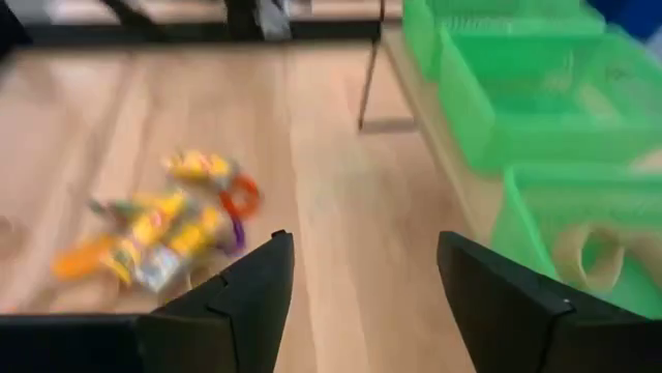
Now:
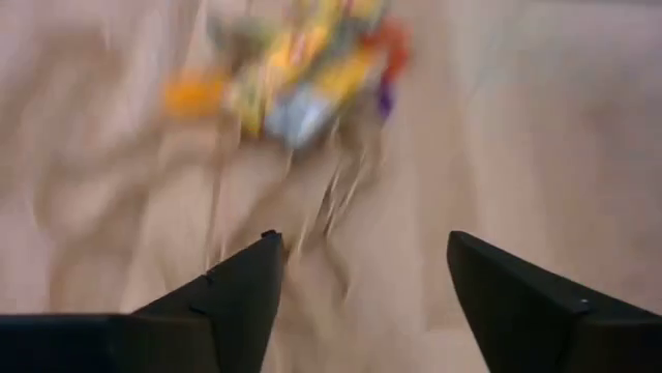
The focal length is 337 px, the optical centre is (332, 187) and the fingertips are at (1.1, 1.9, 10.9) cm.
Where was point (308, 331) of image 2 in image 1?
out of view
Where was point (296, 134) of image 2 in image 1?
[157, 281]
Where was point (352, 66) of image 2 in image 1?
[204, 221]
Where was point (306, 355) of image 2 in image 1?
out of view
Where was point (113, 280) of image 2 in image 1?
out of view
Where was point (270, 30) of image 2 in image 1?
[141, 202]
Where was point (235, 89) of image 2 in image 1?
[112, 250]
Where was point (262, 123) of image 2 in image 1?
[132, 275]
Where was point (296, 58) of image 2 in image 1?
[159, 222]
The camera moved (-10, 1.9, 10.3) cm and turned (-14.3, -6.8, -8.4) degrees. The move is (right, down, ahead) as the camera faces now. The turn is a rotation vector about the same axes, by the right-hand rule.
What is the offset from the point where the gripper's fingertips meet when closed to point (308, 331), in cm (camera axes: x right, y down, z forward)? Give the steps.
Same point in image 1: out of view, so can't triangulate
Depth ≈ 19.6 cm
Right of the camera = (x − centre x) × depth ÷ focal length = (308 − 332) × 19.6 ÷ 337 = -1.4 cm
Down from the camera = (y − centre y) × depth ÷ focal length = (331 − 187) × 19.6 ÷ 337 = 8.4 cm
Offset = (right, down, depth) − fingertips = (-1.4, 8.4, 19.6) − (1.1, 1.9, 10.9) = (-2.5, 6.5, 8.7) cm
Between the fingers? no
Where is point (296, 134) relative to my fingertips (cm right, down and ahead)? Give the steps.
Same point in image 1: (157, 281)
Lens distortion: small
With the camera's turn undone = (157, 281) rotated by (14.3, 6.8, 8.4) degrees = (204, 171)
Disparity in x = 204 − 296 = -92 px
Pixels from centre = 204 − 332 = -128 px
Depth = (focal length × move right − pixels from centre × move ahead) ÷ disparity = (337 × (-10) − (-128) × 10.3) ÷ (-92) = (-3370 − (-1318.4)) ÷ (-92) = -2051.6 ÷ (-92) = 22.3 cm
Right of the camera = (x − centre x) × depth ÷ focal length = (296 − 332) × 22.3 ÷ 337 = -2.4 cm
Down from the camera = (y − centre y) × depth ÷ focal length = (134 − 187) × 22.3 ÷ 337 = -3.5 cm
Offset = (right, down, depth) − fingertips = (-2.4, -3.5, 22.3) − (1.1, 1.9, 10.9) = (-3.5, -5.4, 11.4) cm
Between the fingers? no
